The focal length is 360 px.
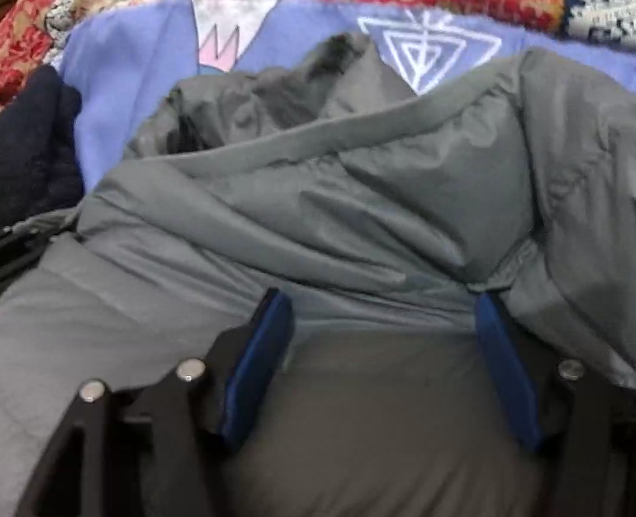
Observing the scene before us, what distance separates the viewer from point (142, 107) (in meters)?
0.235

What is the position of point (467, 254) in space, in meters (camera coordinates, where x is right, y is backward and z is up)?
(0.048, -0.110, 0.001)

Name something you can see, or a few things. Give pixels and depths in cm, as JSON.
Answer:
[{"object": "grey jacket", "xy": [377, 205], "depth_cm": 11.3}]

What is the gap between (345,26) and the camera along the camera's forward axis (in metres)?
0.168

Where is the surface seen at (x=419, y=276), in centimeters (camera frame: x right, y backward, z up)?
(3.4, -11.9, -0.6)

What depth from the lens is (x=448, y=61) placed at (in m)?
0.147

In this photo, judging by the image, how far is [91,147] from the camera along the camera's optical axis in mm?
264

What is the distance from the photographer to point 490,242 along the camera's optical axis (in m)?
0.108

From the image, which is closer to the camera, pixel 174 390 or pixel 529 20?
pixel 174 390

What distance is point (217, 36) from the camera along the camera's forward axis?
21.0 centimetres

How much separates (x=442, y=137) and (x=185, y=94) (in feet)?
0.410

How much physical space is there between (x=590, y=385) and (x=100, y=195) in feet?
0.674

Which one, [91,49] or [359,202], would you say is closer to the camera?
[359,202]

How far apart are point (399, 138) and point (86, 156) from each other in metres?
0.287

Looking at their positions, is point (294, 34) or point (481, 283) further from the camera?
point (294, 34)

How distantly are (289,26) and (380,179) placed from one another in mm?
139

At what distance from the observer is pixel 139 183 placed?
139 mm

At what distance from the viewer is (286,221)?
122mm
